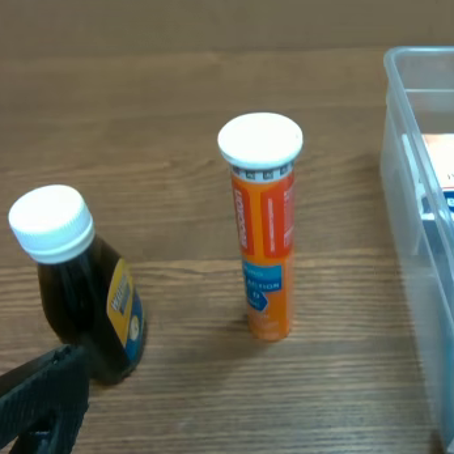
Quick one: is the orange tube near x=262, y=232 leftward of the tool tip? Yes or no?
yes

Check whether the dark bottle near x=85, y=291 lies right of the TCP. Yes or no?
no

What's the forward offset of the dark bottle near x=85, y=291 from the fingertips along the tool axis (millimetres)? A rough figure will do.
87 mm

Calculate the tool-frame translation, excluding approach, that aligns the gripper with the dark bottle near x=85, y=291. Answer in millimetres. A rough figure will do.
left 92 mm / down 41 mm

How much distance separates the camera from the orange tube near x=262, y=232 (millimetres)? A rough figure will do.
186 mm

